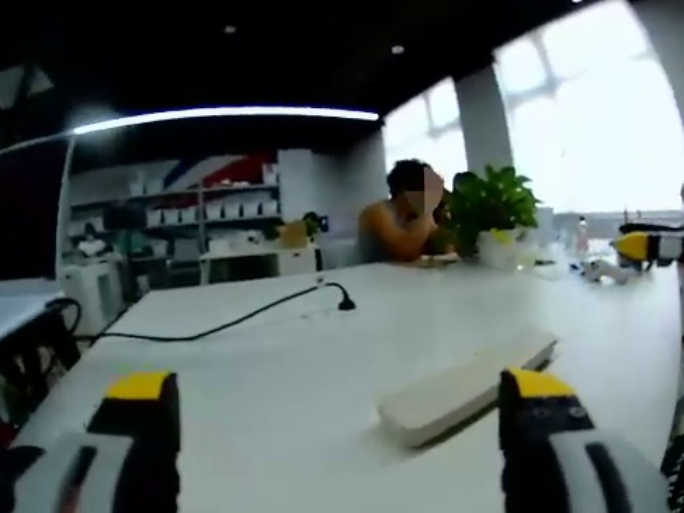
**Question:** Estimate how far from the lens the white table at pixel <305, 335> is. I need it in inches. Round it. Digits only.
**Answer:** 19

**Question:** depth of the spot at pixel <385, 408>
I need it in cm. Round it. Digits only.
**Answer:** 22

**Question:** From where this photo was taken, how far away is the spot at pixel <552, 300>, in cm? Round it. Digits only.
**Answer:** 49

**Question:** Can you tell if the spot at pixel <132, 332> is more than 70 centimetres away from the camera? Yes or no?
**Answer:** No.

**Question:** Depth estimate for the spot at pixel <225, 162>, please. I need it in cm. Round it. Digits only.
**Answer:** 469

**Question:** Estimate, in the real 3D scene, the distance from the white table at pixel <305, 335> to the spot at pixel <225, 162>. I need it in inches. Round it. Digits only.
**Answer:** 196

